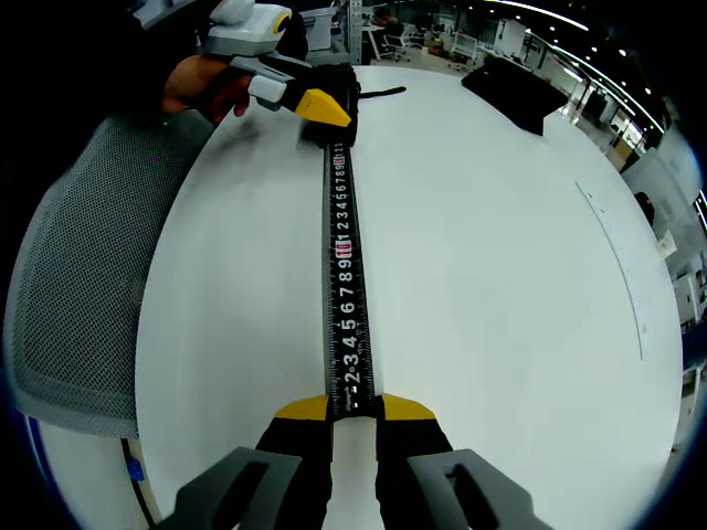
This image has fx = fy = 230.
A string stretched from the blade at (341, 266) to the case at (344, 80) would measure 194mm.
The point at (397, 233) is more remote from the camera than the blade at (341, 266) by 35mm.
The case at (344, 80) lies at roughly 171mm from the camera.
